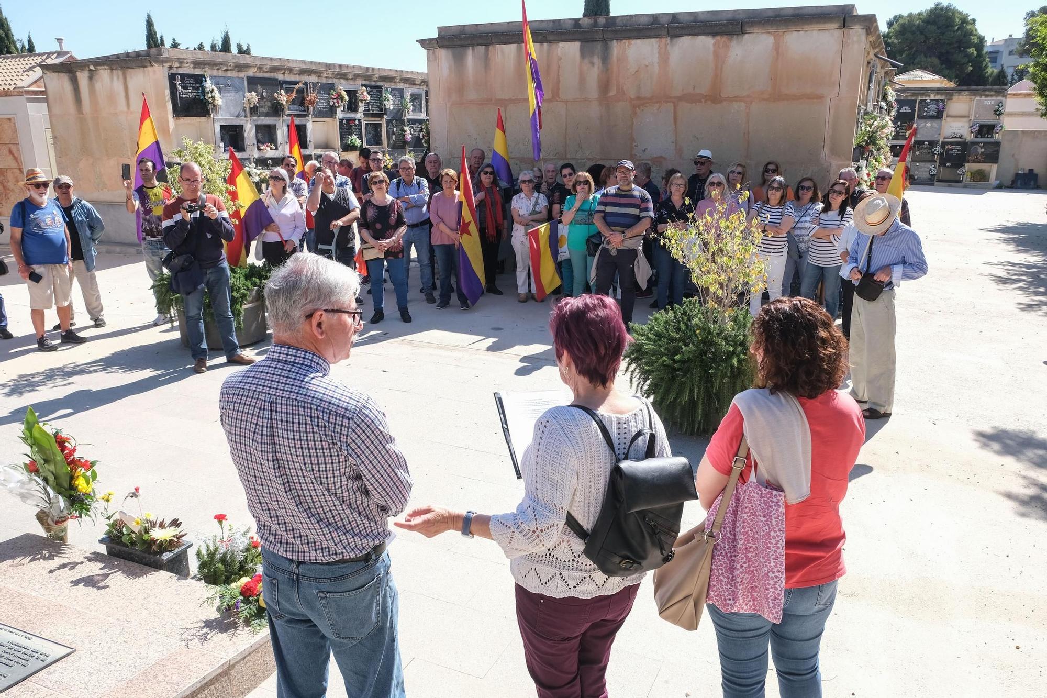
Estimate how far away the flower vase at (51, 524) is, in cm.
386.9
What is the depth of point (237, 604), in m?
3.230
